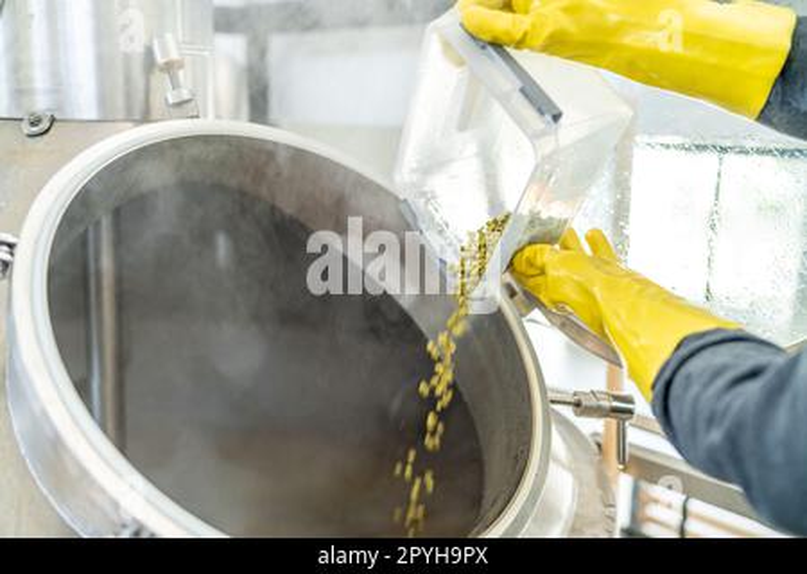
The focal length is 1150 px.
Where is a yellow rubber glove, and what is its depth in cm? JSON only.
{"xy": [614, 302], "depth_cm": 123.0}
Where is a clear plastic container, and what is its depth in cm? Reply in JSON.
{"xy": [501, 140], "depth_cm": 131.6}
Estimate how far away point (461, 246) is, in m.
1.331
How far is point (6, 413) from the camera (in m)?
1.089
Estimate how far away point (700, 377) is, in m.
1.065
